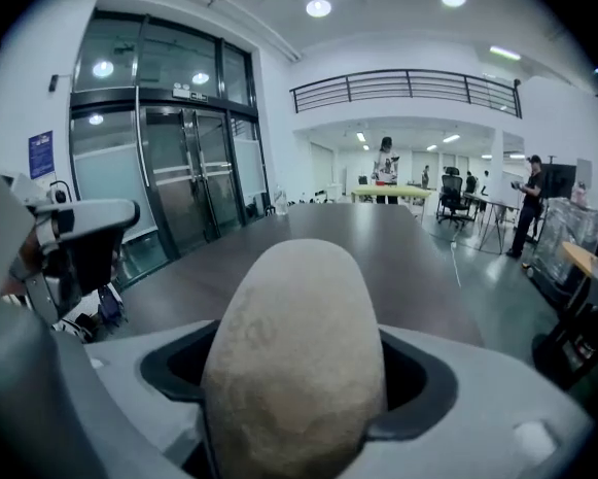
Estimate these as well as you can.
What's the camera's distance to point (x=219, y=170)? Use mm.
about 2474 mm
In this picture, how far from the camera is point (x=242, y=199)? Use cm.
about 297.4 cm
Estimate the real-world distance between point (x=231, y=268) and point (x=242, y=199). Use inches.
about 115.0 in
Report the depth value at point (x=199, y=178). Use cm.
about 215.7 cm
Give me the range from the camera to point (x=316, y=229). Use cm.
about 59.7 cm
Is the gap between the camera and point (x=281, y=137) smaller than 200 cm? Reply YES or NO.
NO
